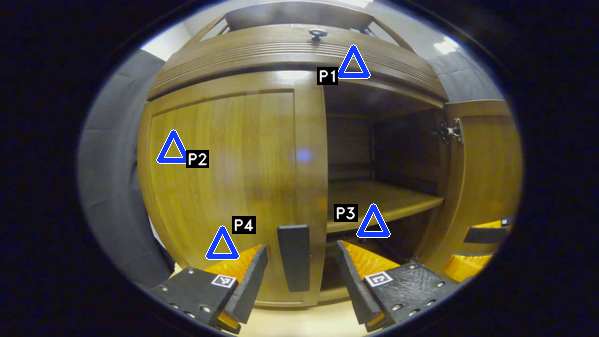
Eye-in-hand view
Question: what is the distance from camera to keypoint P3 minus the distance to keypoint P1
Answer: The gap is 5.3 cm.

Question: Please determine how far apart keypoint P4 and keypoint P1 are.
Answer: Approximately 33.6 cm.

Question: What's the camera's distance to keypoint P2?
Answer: About 14.3 cm from the camera.

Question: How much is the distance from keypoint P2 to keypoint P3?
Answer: I get 31.1 cm.

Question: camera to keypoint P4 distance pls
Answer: Roughly 16.2 cm.

